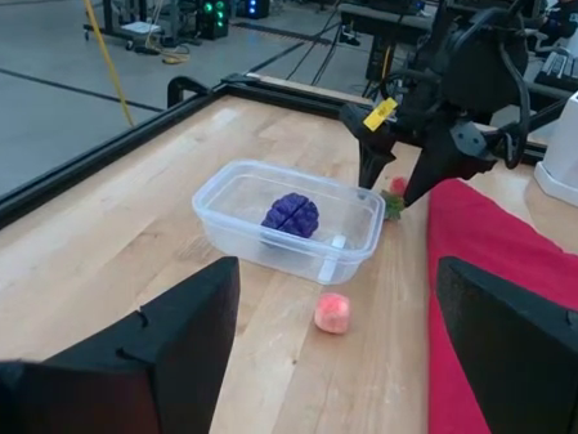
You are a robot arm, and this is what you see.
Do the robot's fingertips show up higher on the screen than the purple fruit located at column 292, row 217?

no

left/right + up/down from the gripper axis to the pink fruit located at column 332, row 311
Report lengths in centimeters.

right: 1.2, down: 13.3

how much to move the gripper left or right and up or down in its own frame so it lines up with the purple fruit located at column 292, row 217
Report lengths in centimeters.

left: 2.1, down: 9.0

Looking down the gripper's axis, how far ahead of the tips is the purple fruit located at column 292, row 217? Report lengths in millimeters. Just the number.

274

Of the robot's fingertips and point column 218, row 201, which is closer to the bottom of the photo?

the robot's fingertips

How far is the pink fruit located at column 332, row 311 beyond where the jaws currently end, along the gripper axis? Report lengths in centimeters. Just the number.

18.2

